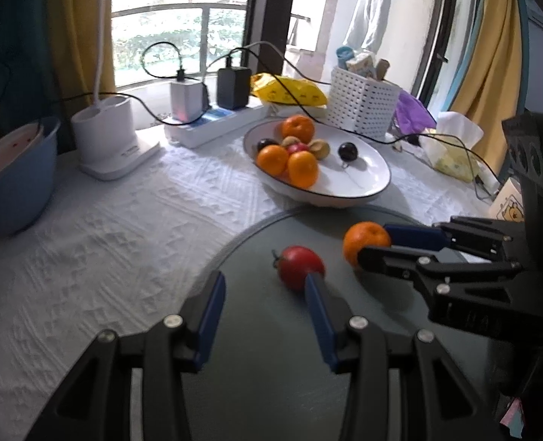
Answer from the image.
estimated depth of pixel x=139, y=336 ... 71mm
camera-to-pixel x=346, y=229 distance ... 213mm
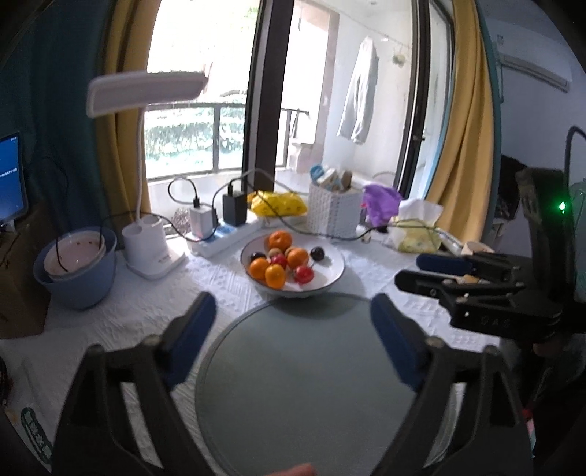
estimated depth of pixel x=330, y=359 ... 240mm
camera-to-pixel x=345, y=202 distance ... 458mm
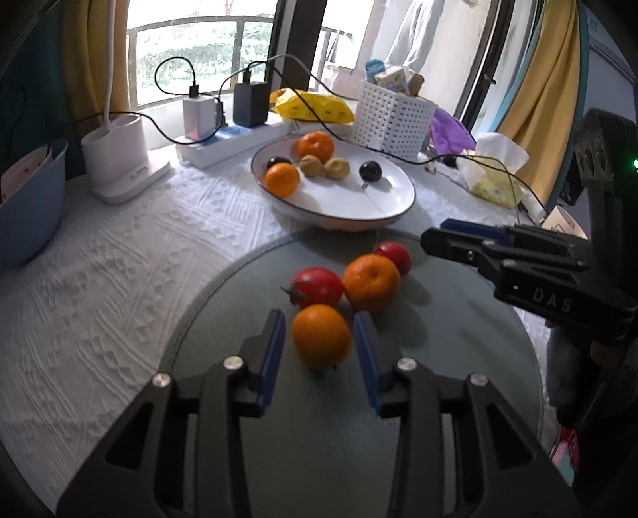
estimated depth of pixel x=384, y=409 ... 67mm
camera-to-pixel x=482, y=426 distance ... 44mm
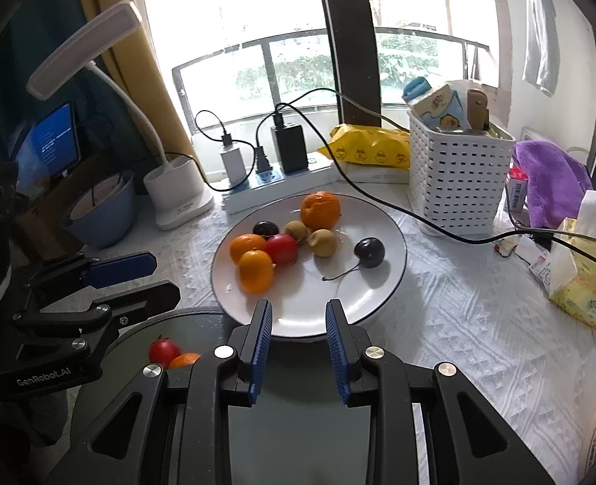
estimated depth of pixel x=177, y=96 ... 1503mm
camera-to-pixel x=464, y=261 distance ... 200mm
